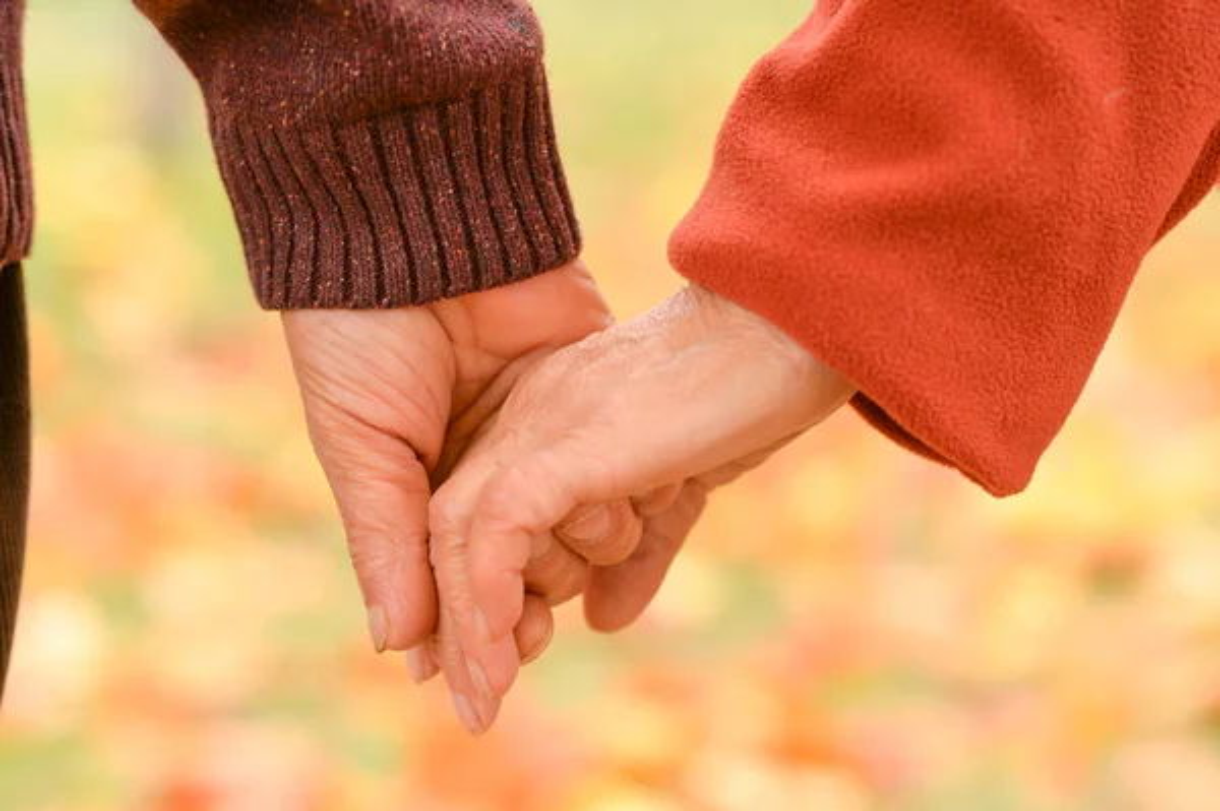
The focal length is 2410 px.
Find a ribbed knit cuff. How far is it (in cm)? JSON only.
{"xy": [403, 202], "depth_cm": 74.0}
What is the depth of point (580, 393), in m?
0.715
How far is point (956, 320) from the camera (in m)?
0.640
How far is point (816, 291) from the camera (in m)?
0.639
